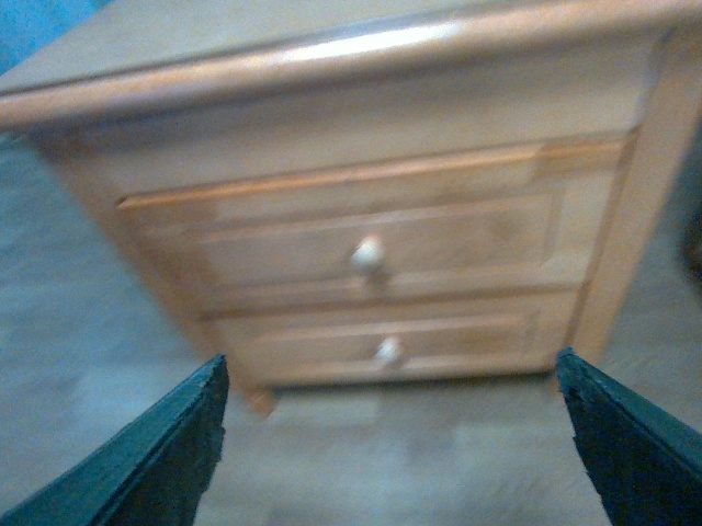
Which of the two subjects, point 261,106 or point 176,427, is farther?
point 261,106

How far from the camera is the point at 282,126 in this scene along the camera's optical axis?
287 millimetres

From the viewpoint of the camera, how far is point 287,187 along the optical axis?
324 mm

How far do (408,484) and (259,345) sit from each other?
267mm

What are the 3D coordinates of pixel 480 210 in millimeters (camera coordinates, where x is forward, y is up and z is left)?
(333, 44, -99)

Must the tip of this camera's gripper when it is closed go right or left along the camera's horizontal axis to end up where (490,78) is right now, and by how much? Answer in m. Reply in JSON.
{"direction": "right", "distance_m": 0.075}

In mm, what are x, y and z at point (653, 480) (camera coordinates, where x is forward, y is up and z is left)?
(73, -36, -51)

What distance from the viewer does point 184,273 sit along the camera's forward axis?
403 millimetres

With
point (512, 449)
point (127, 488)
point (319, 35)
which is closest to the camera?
point (127, 488)

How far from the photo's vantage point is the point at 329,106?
27.5 cm

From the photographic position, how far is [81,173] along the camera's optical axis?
1.063ft

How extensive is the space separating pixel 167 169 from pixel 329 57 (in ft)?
0.49

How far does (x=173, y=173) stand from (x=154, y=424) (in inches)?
11.12

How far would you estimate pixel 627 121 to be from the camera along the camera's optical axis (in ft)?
0.92

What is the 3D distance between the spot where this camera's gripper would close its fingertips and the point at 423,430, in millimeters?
543

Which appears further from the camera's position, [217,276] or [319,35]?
[217,276]

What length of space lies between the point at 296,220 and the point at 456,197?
0.409 ft

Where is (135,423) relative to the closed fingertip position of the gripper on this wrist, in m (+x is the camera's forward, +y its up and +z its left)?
(-0.025, -0.004, 0.045)

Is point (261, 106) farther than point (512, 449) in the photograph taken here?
No

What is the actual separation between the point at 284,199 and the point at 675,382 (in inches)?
22.74

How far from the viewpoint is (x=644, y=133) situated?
28.5 cm

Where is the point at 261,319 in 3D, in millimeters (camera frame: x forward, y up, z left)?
(450, -53, 93)

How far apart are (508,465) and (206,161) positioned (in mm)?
503

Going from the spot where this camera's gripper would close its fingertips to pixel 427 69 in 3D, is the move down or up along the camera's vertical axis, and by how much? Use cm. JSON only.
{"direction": "up", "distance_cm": 13.8}

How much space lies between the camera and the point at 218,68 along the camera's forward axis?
0.26 meters

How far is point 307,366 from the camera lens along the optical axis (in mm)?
521

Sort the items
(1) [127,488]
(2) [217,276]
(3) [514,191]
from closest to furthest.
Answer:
1. (1) [127,488]
2. (3) [514,191]
3. (2) [217,276]
